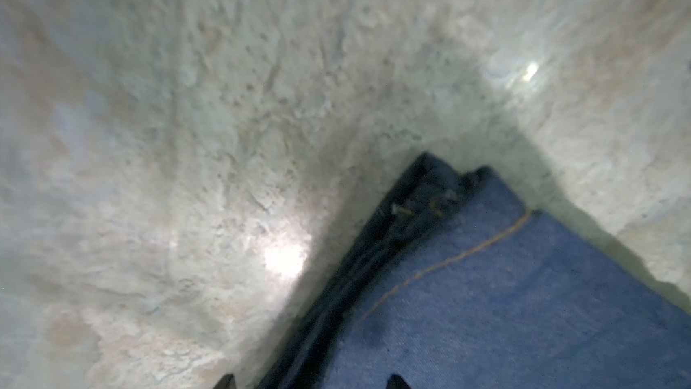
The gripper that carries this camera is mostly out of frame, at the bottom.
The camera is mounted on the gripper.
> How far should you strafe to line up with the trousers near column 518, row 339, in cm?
I need to move sideways to line up with the trousers near column 518, row 339, and the move is 8.5cm to the right.
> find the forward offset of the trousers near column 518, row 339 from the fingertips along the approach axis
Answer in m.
Moving straight along its axis, the tool tip reaches the level of the trousers near column 518, row 339 after 0.018m.
